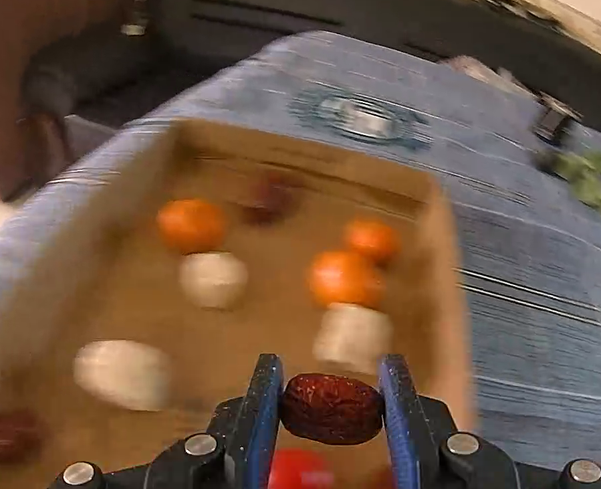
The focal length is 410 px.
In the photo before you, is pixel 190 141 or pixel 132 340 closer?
pixel 132 340

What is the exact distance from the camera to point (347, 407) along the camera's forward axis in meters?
0.10

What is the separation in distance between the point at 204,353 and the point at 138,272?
0.219 feet

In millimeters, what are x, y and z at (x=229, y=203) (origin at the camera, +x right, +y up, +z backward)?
(-49, 28, -281)

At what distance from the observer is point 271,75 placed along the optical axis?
0.47 meters

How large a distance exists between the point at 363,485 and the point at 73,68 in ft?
4.49

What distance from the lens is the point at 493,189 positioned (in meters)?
0.37

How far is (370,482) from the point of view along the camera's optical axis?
0.496 ft

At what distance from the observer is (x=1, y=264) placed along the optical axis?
0.20 meters

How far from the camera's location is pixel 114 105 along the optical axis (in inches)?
44.87

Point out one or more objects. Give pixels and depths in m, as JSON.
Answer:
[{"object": "cardboard box", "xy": [450, 277], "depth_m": 0.217}, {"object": "wrinkled red date", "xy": [331, 407], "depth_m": 0.099}]

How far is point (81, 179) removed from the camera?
276mm

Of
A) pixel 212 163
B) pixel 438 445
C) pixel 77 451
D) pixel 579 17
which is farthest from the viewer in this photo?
pixel 579 17

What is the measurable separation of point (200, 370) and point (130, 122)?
42.42 inches

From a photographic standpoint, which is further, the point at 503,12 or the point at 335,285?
the point at 503,12

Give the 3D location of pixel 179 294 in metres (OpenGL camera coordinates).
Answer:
(-0.066, -0.027, -0.218)

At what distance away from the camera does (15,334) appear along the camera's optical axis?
157mm

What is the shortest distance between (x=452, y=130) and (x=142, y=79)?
1.21 m
